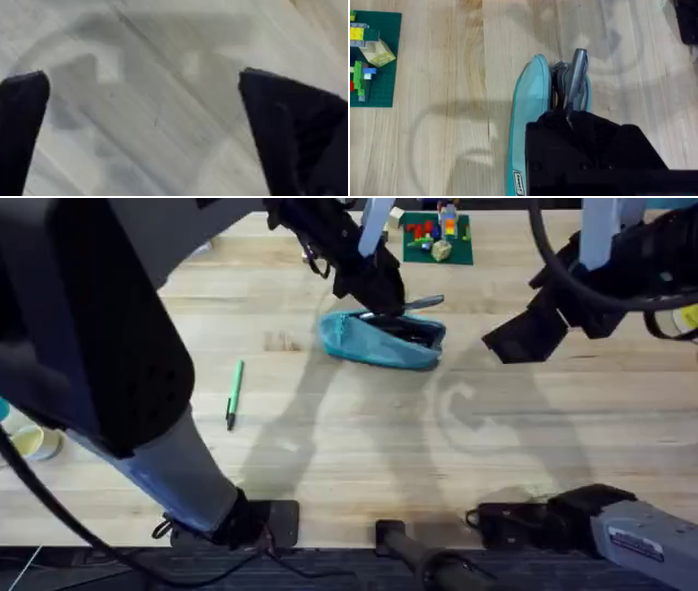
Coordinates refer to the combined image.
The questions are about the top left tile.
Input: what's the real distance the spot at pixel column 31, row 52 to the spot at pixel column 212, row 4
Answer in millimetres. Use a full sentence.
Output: The spot at pixel column 212, row 4 lies at a distance from the spot at pixel column 31, row 52 of about 180 mm.
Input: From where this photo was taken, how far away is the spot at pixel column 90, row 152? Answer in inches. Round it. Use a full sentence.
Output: Relative to the camera, the spot at pixel column 90, row 152 sits at a depth of 17 in.
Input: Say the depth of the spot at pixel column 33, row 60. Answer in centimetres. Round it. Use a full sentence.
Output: The estimated depth of the spot at pixel column 33, row 60 from the camera is 39 cm.
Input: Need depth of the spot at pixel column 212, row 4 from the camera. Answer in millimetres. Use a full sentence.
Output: The spot at pixel column 212, row 4 has a depth from the camera of 409 mm.
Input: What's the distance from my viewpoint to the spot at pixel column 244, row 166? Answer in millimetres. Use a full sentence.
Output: The estimated depth of the spot at pixel column 244, row 166 from the camera is 455 mm.
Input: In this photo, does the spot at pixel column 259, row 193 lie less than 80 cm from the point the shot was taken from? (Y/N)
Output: Y
